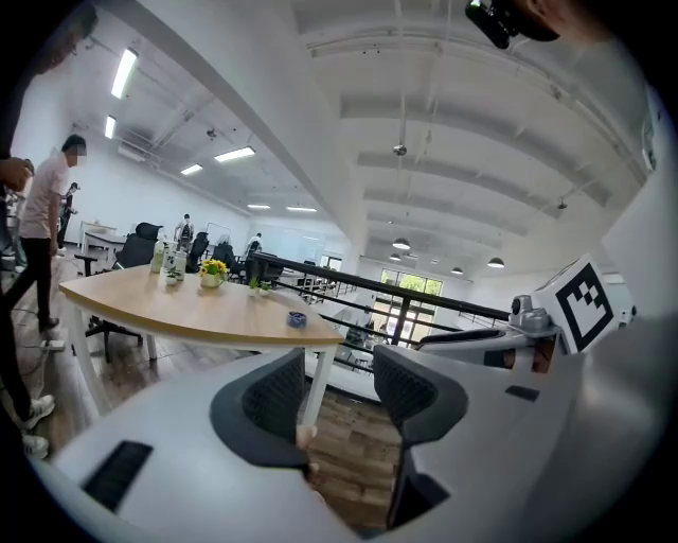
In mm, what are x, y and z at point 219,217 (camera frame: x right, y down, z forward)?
(-4274, -1924, 4789)

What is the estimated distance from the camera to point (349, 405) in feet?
3.484

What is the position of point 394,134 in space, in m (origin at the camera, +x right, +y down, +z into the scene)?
(1.007, -2.516, 2.307)

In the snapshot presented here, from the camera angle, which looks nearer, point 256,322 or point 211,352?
point 256,322

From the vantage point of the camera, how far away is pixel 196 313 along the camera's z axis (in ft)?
1.521

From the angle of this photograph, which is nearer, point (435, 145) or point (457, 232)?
point (435, 145)

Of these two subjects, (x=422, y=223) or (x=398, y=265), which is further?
(x=398, y=265)

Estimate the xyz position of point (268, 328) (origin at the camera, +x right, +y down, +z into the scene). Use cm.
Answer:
(-27.1, 21.6, 56.4)

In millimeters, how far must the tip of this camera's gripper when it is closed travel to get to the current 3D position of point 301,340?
518

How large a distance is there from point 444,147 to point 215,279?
13.079 ft

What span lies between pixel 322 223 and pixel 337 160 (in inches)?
128.35

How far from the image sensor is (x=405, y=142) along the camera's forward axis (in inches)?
98.41

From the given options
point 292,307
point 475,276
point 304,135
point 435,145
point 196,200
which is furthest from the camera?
point 475,276

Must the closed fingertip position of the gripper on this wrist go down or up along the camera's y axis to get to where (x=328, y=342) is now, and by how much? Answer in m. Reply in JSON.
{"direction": "down", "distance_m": 0.235}

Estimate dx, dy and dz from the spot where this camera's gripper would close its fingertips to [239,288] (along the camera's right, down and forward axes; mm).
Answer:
(-680, 64, 867)

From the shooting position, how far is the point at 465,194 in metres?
3.373

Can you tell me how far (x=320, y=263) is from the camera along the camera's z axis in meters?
5.603

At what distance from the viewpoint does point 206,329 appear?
396 mm

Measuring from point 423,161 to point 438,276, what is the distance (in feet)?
15.426

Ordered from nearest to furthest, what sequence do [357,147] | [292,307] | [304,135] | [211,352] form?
1. [292,307]
2. [211,352]
3. [304,135]
4. [357,147]

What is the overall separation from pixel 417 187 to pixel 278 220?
4921 mm

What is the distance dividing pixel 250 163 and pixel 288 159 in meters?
3.486

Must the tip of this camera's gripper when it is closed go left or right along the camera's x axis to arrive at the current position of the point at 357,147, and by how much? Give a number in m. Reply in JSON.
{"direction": "right", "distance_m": 0.383}

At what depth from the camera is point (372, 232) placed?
6450 millimetres

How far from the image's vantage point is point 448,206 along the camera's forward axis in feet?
13.613

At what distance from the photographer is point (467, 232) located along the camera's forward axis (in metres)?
4.933

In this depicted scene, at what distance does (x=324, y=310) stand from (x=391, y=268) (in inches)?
133.09
